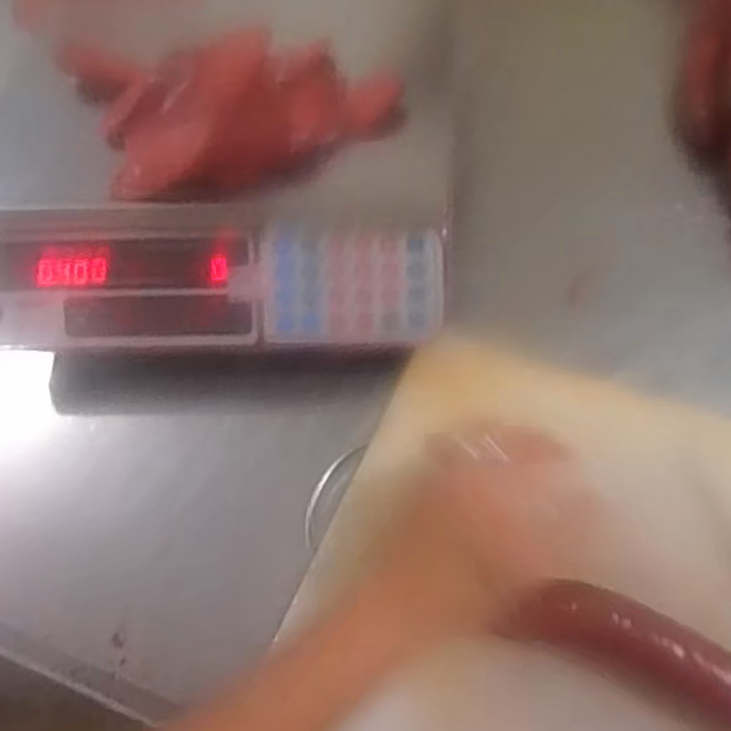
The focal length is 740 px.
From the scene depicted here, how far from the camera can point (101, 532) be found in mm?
568

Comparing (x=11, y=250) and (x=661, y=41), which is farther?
(x=661, y=41)

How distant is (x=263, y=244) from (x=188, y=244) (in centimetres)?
5.4

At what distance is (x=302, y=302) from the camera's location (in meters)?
0.551

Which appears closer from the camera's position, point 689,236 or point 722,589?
point 722,589

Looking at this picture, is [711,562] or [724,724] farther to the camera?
[711,562]

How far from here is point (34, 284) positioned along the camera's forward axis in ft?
1.913

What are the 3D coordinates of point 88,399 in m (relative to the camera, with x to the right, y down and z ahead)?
(-0.207, 0.026, 0.613)

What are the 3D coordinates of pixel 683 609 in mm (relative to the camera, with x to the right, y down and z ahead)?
(201, 153, 441)

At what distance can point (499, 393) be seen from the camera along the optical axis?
1.714ft

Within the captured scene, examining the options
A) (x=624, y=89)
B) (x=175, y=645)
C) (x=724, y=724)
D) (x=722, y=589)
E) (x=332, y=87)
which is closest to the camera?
(x=724, y=724)

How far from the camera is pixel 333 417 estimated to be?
0.570 meters

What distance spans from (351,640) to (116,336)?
315mm

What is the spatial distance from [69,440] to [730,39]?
656 mm

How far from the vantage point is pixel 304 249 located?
544mm

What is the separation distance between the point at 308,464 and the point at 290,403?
0.189ft

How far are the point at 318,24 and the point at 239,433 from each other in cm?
41.6

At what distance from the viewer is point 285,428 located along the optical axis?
0.572 metres

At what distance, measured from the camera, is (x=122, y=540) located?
22.12 inches

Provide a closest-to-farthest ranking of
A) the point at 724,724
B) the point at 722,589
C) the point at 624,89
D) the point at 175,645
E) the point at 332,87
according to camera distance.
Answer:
the point at 724,724 → the point at 722,589 → the point at 175,645 → the point at 332,87 → the point at 624,89

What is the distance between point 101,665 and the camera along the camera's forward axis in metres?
0.509

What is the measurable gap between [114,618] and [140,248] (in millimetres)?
258

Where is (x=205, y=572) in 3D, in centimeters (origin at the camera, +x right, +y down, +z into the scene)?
(-10.4, 14.2, 53.1)
